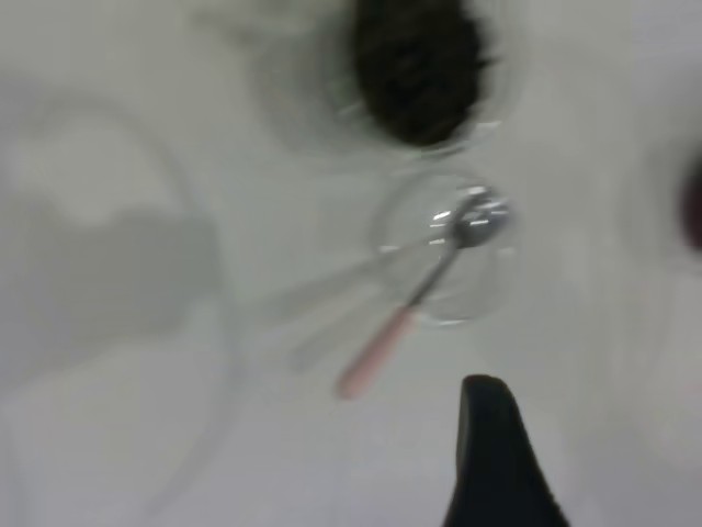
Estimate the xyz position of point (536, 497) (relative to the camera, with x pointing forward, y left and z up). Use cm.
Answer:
(8.6, -2.3, -2.9)

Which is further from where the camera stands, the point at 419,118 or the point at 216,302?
the point at 216,302

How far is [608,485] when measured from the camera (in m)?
0.466

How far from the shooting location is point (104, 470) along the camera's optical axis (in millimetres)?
323

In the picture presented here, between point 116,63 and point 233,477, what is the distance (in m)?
0.209

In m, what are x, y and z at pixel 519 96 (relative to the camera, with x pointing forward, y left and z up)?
(0.391, -0.093, 0.102)

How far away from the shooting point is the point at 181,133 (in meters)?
0.315

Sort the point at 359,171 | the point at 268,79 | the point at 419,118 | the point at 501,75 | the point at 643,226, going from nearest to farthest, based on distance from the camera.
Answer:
the point at 419,118
the point at 268,79
the point at 359,171
the point at 501,75
the point at 643,226

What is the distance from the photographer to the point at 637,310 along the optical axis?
0.456 meters

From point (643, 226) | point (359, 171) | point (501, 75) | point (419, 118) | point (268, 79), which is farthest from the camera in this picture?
point (643, 226)

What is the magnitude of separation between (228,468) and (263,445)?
0.068 ft

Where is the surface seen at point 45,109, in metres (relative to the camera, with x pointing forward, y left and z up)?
(0.289, 0.133, 0.069)

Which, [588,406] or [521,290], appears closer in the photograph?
[521,290]

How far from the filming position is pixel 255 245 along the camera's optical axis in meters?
0.338

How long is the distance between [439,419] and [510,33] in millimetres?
227

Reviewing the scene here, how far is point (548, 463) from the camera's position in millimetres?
441

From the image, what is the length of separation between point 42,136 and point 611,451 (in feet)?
1.302

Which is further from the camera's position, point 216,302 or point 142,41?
point 216,302

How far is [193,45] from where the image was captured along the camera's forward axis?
0.311 metres

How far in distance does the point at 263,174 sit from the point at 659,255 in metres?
0.281

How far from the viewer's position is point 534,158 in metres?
0.402

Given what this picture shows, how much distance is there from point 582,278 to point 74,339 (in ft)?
0.985

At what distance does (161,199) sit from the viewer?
1.035 feet
